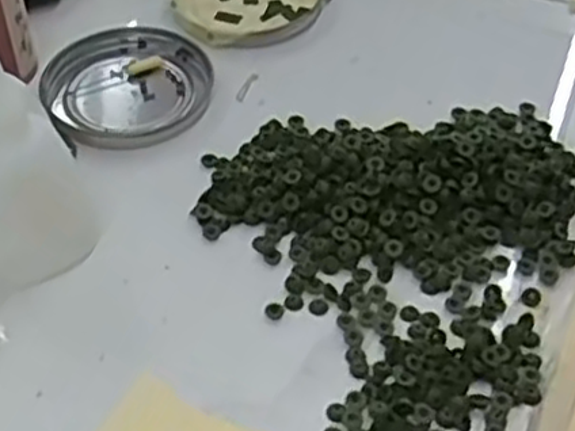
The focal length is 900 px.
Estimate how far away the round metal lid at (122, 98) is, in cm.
42.9
